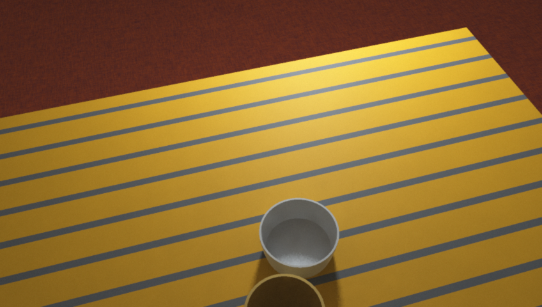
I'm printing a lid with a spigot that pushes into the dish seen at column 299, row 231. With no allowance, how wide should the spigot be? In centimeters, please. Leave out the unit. 9.6
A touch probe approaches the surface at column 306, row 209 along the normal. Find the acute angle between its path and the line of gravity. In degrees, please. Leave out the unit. 82
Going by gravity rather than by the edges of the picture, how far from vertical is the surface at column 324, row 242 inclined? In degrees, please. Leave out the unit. 90
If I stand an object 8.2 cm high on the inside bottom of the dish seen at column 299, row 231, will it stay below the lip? No
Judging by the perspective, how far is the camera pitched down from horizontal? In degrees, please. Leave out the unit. 50
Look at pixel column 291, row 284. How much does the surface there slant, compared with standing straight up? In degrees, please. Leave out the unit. 8
